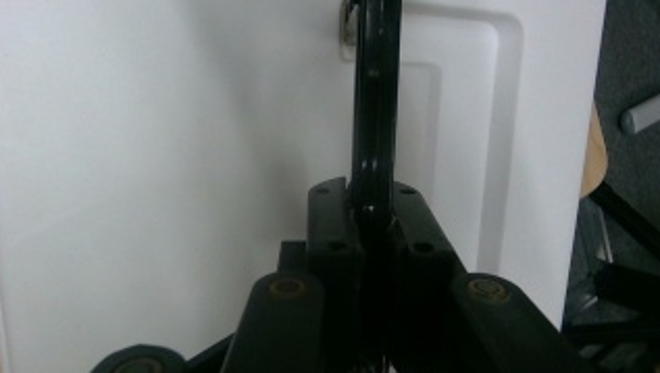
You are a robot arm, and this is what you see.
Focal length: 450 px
Q1. More than 0.05 m between the camera and the spot at pixel [363, 188]?
A1. yes

Q2. Depth to the spot at pixel [648, 32], please. Answer in m.
A2. approx. 1.318 m

Q3. What's nearer the camera in this picture, the spot at pixel [640, 26] or the spot at pixel [388, 146]?
A3. the spot at pixel [388, 146]

Q4. How much more depth does the spot at pixel [484, 182] have than the spot at pixel [317, 226] in m?
A4. approx. 0.103 m

Q5. Camera-to-spot at pixel [638, 338] range in m?
A5. approx. 1.161 m

Q6. How much distance lies between the spot at pixel [317, 226] and the spot at pixel [388, 146], point to point in m?
A6. approx. 0.020 m

